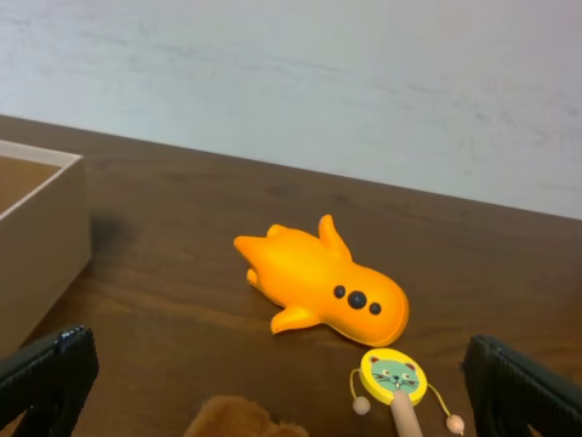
Operator: Does the surface at (80, 316) appear closer to the camera than the surface at (67, 33) in this picture?
a) Yes b) No
Robot: a) Yes
Operator: Does the surface at (210, 234) appear closer to the camera than the surface at (86, 231) in this picture?
a) Yes b) No
Robot: b) No
Operator: Does the surface at (529, 148) appear closer to the camera than the surface at (260, 415) in this picture?
a) No b) Yes
Robot: a) No
Operator: the camera and the surface at (177, 90) more than 30 in apart?
a) No b) Yes
Robot: a) No
Operator: Measure the straight-line distance from the surface at (529, 148) to the surface at (177, 90).
a) 90 in b) 21 in c) 43 in d) 10 in
Robot: b) 21 in
